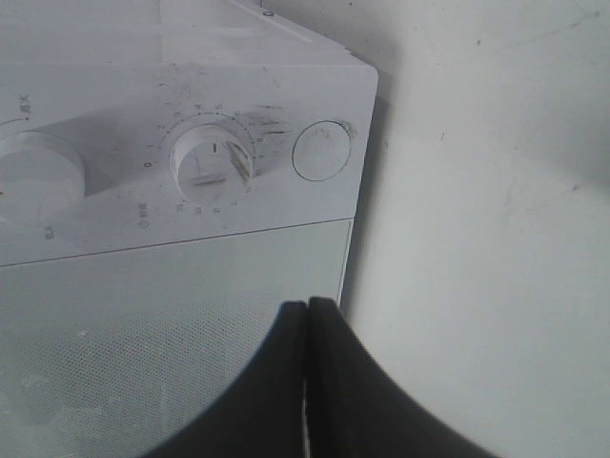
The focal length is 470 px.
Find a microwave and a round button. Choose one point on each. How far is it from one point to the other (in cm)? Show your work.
Microwave: at (192, 267), depth ≈ 26.3 cm
Round button: at (320, 150), depth ≈ 25.8 cm
Offset across the image ≈ 9.5 cm
Depth offset = 26.3 − 25.8 = 0.5 cm
Straight-line distance = √(offset across the image² + depth offset²) = √(9.5² + 0.5²) = 9.5 cm
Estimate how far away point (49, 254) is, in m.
0.227
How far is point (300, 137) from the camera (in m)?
0.249
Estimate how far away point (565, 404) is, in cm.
18.9
